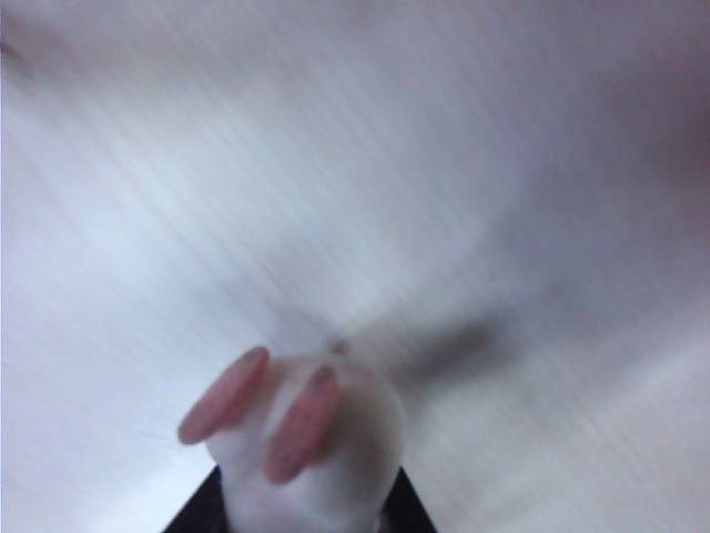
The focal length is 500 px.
measured depth of the spot at [442, 234]: 10.3 cm
measured depth of the spot at [545, 390]: 11.4 cm
measured depth of the spot at [571, 283]: 10.6 cm
